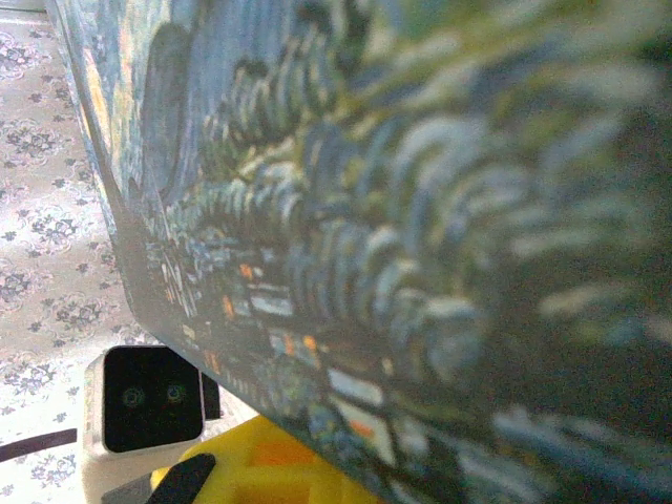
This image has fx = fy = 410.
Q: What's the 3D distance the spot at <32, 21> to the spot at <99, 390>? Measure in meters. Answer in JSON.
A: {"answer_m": 0.615}
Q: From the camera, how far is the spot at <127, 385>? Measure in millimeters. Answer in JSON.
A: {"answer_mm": 169}
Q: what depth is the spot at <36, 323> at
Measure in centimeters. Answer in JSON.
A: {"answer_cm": 50.3}
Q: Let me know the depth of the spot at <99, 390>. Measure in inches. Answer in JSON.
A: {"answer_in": 6.4}
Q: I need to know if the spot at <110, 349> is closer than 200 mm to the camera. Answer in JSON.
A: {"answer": true}
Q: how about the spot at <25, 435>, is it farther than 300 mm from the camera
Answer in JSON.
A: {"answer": true}
